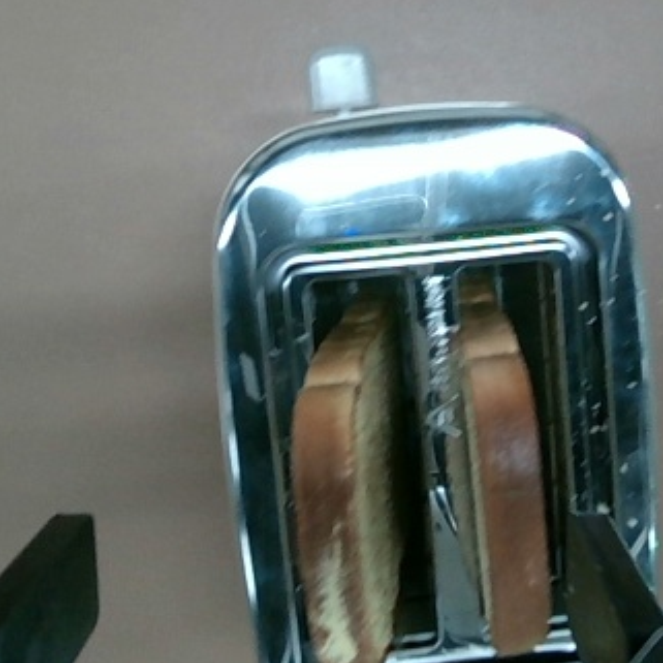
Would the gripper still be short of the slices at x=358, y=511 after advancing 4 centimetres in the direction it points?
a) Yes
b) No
a)
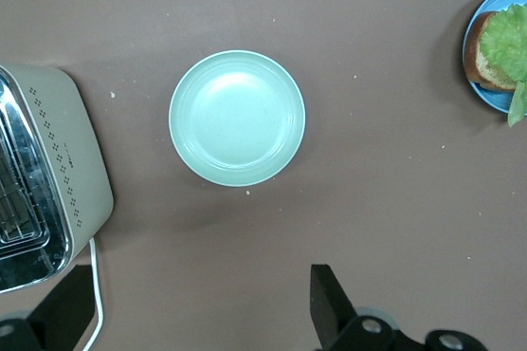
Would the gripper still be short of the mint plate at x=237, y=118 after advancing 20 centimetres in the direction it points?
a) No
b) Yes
b)
